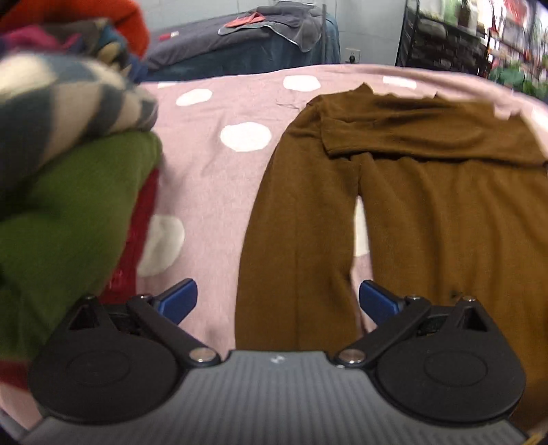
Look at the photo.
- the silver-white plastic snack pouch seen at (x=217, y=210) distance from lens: Not in view.
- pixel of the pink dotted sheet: (x=212, y=164)
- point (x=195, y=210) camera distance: 252 millimeters.
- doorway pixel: Not found.
